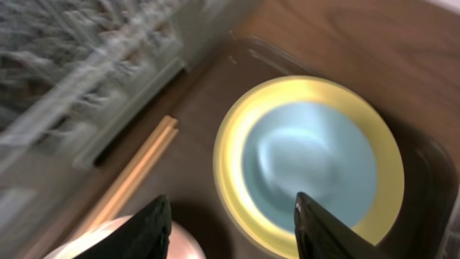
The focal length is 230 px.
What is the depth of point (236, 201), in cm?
23.0
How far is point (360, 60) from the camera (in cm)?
30.4
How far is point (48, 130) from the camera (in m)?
0.172
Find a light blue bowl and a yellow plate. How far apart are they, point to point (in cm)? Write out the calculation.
Light blue bowl: pixel (309, 154), depth ≈ 25.4 cm
Yellow plate: pixel (282, 91), depth ≈ 27.1 cm
Difference in the image plane ≈ 7.6 cm
Depth difference = 27.1 - 25.4 = 1.7 cm
Total distance = sqrt(difference in the image plane^2 + depth difference^2) = sqrt(7.6^2 + 1.7^2) = 7.8 cm
